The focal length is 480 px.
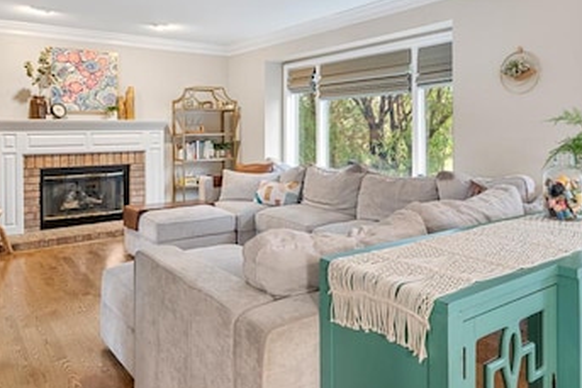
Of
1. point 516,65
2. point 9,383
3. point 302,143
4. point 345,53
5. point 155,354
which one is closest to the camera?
point 155,354

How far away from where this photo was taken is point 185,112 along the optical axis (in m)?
6.35

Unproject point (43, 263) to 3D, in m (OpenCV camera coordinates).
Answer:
(-2.20, 0.59, 4.49)

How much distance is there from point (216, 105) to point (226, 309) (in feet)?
17.3

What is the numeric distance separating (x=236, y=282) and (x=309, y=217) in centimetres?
242

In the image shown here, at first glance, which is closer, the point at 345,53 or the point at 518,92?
the point at 518,92

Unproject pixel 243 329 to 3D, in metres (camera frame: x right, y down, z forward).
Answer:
(-0.12, 0.36, 1.35)

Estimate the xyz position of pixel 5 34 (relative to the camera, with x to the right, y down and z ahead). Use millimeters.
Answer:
(-3018, -1712, 5048)

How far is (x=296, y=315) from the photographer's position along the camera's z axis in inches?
52.9

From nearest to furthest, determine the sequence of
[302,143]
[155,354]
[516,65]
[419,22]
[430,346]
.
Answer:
[430,346] < [155,354] < [516,65] < [419,22] < [302,143]

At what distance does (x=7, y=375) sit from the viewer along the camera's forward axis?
2.54m

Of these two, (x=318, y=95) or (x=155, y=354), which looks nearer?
(x=155, y=354)

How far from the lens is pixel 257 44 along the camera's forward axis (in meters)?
5.94

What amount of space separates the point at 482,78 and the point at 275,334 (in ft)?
9.40

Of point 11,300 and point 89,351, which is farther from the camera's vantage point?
point 11,300

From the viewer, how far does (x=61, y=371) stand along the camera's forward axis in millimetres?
2571

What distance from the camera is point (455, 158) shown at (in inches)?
147

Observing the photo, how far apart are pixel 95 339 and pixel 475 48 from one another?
10.5ft

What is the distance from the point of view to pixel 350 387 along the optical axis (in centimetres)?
132

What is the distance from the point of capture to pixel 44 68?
17.1 feet

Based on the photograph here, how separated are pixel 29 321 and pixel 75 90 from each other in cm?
311

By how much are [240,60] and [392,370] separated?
5698 millimetres

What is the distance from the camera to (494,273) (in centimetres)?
122
